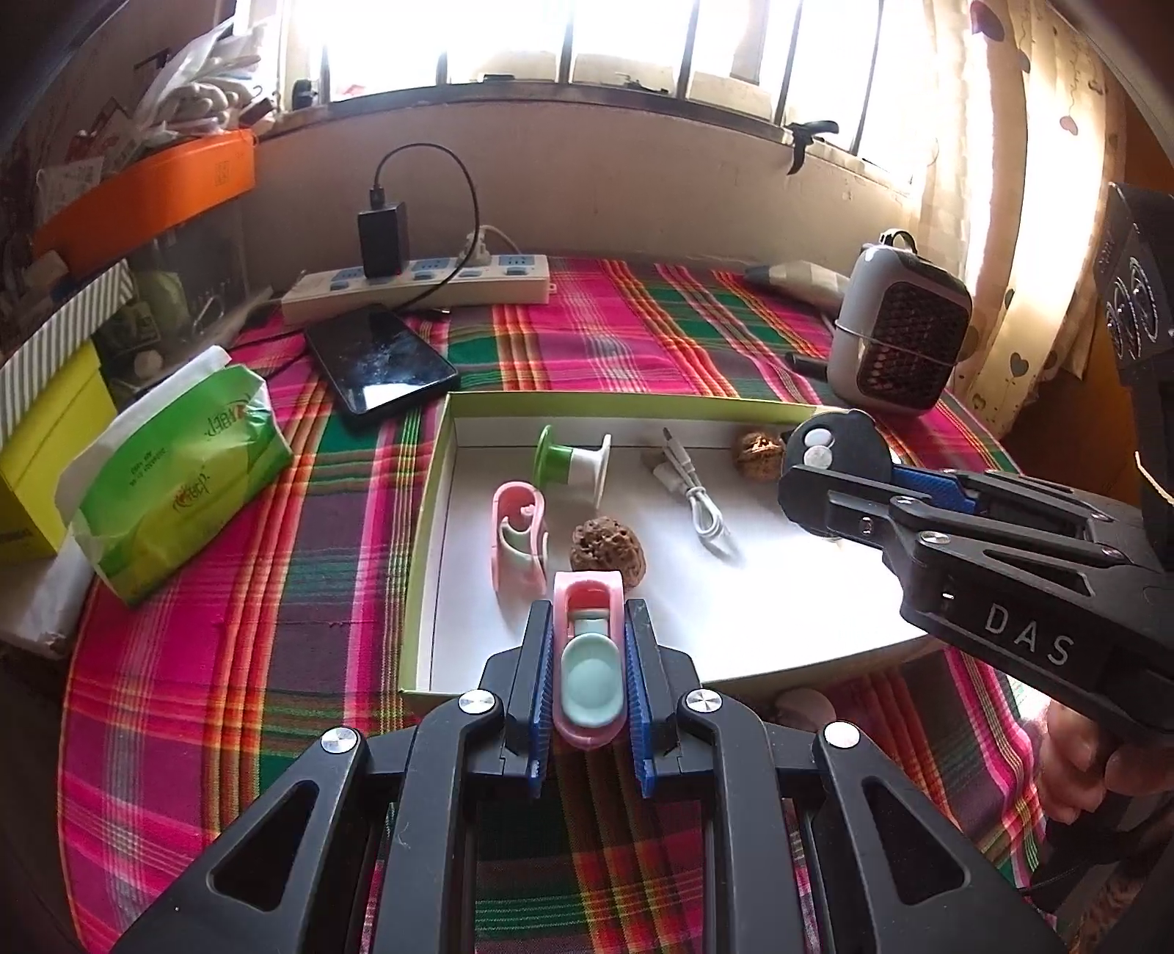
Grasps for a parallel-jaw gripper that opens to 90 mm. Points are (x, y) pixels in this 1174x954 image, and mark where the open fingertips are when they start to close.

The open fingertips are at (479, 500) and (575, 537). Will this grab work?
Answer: Yes

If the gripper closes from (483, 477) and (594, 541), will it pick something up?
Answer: Yes

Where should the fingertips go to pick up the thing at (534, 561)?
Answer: [[483, 494], [583, 545]]

